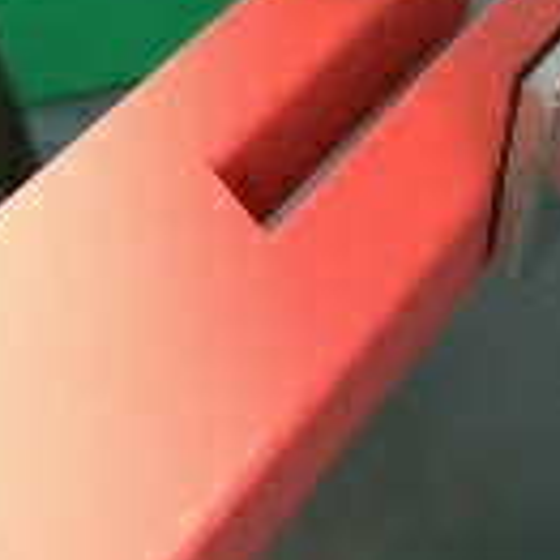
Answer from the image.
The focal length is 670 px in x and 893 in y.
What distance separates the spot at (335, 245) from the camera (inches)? 4.7 inches
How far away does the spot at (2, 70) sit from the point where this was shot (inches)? 8.3 inches
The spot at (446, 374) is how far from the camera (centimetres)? 22.2 centimetres
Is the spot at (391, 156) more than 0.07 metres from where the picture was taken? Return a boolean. true
